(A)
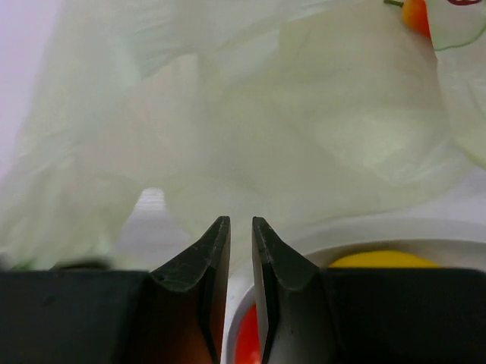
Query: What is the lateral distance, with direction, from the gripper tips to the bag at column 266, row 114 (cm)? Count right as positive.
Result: +2.5
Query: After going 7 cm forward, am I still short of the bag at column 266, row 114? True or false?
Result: true
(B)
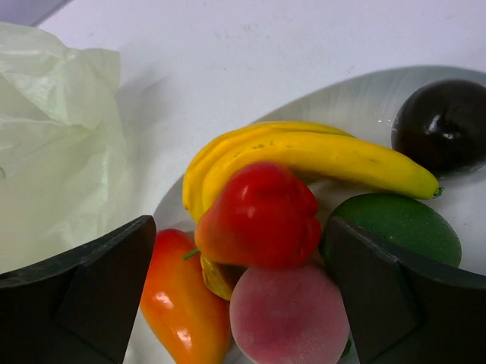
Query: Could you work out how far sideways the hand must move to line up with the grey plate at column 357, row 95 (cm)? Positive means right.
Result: +9.5
